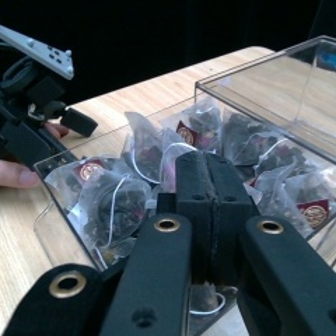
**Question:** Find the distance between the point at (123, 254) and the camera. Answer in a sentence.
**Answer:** I'd estimate 18.5 cm.

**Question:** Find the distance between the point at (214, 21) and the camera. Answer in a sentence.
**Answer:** I'd estimate 138.3 cm.

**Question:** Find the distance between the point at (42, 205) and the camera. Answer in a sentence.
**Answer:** I'd estimate 30.5 cm.

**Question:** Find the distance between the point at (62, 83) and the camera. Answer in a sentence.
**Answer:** I'd estimate 27.3 cm.

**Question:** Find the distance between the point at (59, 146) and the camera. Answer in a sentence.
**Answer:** I'd estimate 28.0 cm.

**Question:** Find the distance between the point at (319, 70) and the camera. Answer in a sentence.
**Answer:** I'd estimate 35.0 cm.

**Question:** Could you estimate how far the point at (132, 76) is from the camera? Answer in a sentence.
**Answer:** That's 133.7 cm.

